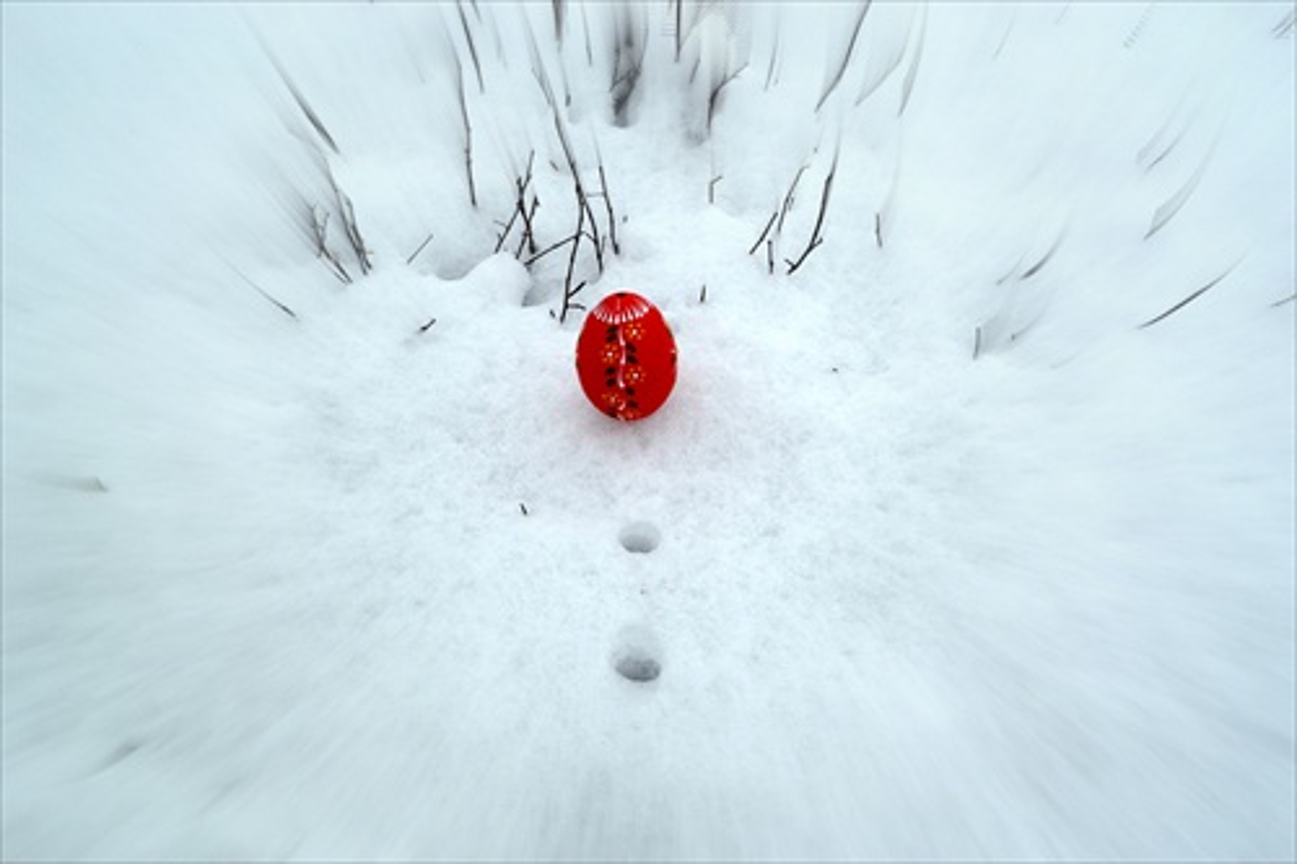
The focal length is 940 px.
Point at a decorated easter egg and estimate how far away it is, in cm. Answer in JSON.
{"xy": [626, 356], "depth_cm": 41.5}
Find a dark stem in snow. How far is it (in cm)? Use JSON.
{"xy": [465, 136], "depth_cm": 56.6}
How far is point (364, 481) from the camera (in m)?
0.433
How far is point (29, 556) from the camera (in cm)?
38.1
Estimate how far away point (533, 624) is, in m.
0.394
